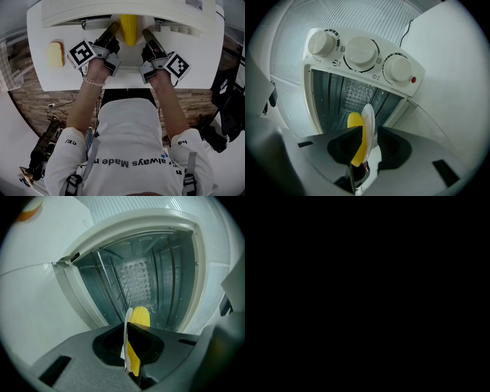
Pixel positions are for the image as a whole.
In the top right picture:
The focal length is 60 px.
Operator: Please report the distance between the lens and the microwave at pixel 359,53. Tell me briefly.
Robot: The z-distance from the camera to the microwave at pixel 359,53 is 2.5in.
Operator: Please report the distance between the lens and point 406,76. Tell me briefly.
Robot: The z-distance from the camera to point 406,76 is 3.1in.
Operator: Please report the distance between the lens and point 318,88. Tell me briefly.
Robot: The z-distance from the camera to point 318,88 is 5.3in.
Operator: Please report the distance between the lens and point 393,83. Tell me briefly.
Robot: The z-distance from the camera to point 393,83 is 3.9in.
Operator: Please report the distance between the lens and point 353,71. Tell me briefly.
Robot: The z-distance from the camera to point 353,71 is 3.3in.
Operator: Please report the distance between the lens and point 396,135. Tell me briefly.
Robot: The z-distance from the camera to point 396,135 is 2.5in.
